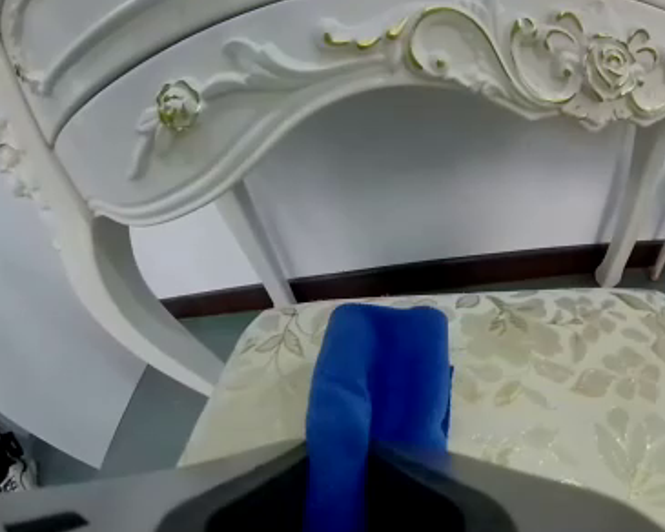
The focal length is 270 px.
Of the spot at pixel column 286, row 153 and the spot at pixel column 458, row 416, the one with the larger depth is the spot at pixel column 286, row 153.
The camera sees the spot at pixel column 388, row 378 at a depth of 106 millimetres.
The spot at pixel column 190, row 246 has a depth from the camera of 763 millimetres.
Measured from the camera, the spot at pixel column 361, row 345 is 111 millimetres away.
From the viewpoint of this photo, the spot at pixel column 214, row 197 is 171 millimetres away.
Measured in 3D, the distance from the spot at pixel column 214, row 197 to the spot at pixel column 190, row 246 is 682 millimetres.
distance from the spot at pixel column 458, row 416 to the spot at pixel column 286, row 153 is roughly 593 millimetres
